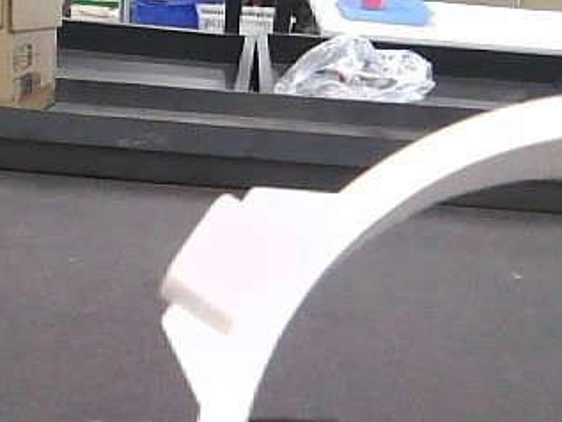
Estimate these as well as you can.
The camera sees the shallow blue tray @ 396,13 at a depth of 2.3 meters.
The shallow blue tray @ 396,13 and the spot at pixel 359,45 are 0.6 meters apart.
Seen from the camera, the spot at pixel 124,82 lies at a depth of 1.3 meters.
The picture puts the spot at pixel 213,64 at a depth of 1.9 meters.
